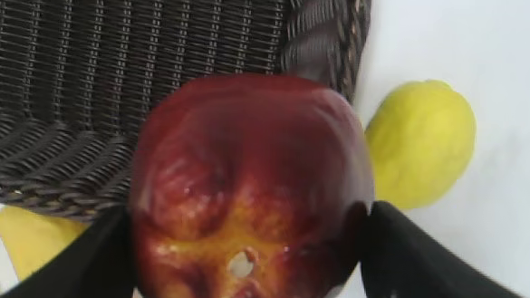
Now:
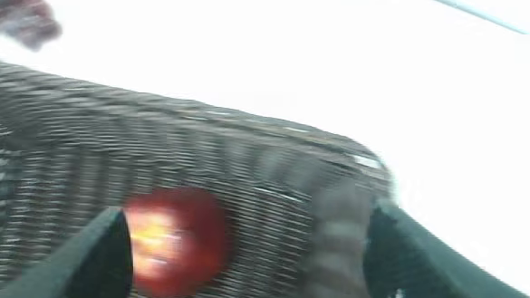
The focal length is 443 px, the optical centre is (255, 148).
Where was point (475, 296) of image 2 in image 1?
on the gripper
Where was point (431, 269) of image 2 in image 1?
on the gripper
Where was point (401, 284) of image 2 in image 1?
on the gripper
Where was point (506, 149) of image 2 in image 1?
out of view
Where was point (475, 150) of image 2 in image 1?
out of view
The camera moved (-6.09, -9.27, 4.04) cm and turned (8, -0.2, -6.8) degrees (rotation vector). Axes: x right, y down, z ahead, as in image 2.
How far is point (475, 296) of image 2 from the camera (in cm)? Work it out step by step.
Match in image 1: it moves with the camera, so can't triangulate
Depth ≈ 7.7 cm
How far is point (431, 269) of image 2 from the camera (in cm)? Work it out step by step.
Match in image 1: it moves with the camera, so can't triangulate
Depth ≈ 8.7 cm
